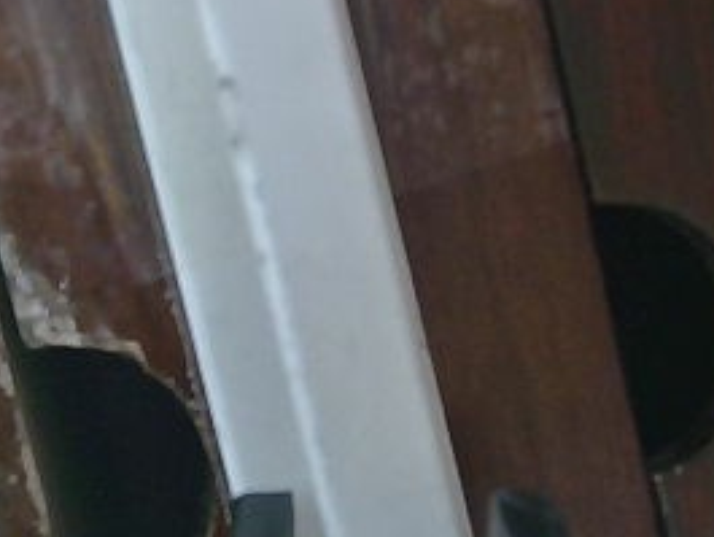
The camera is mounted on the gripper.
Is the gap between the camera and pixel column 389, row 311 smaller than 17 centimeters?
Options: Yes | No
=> Yes
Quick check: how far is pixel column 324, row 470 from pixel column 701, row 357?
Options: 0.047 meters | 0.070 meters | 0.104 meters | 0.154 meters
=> 0.070 meters
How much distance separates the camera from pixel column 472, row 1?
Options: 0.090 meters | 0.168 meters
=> 0.168 meters
